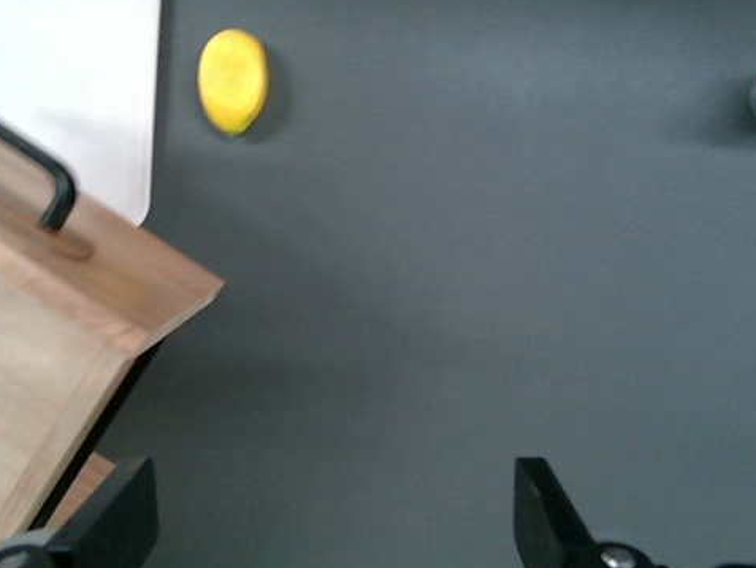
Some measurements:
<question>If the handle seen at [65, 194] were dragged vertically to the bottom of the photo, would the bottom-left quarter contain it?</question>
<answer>yes</answer>
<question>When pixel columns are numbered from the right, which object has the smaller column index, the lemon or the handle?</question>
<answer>the lemon</answer>
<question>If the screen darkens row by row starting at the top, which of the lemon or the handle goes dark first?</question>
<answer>the lemon</answer>
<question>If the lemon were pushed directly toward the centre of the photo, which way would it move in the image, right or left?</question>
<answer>right</answer>
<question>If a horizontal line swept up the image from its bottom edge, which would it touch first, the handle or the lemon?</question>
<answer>the handle</answer>
